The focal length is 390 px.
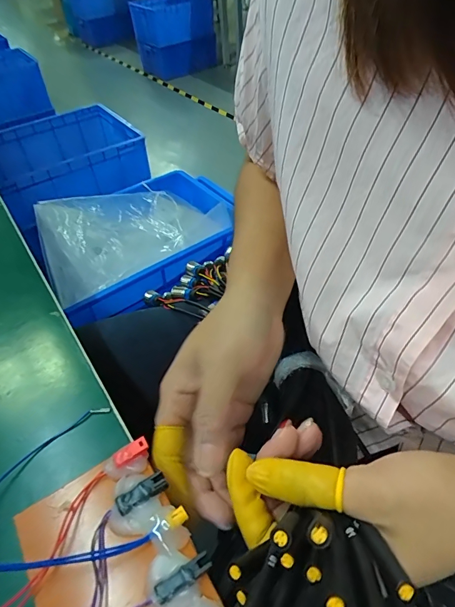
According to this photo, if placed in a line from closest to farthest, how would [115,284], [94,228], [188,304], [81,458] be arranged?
1. [81,458]
2. [188,304]
3. [115,284]
4. [94,228]

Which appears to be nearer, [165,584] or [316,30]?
[165,584]

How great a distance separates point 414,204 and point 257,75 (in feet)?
0.575

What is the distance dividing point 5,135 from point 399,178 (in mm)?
1382

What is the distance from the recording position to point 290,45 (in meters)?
0.226

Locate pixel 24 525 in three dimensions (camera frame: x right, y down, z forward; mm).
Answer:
(-102, 112, 195)

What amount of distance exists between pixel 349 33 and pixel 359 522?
23.6 centimetres

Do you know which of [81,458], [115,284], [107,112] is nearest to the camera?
[81,458]

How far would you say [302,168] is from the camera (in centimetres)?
23.7

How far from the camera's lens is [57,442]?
0.784ft

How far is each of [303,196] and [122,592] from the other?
22.8 centimetres

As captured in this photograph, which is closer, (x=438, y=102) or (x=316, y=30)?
(x=438, y=102)

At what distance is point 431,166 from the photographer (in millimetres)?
196

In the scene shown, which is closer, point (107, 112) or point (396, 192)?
point (396, 192)

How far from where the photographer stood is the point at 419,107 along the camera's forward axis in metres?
0.195

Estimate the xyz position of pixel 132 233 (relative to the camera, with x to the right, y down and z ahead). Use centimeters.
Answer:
(-19.7, -14.5, 80.9)

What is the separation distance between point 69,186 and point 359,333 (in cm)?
97.0

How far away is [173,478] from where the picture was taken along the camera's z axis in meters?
0.245

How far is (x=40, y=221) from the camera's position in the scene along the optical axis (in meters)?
0.726

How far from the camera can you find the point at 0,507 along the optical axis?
213 mm

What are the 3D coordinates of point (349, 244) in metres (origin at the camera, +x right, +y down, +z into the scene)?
(0.073, -0.035, 0.232)

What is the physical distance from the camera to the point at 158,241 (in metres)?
0.811

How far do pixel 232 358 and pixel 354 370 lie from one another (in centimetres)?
7.7
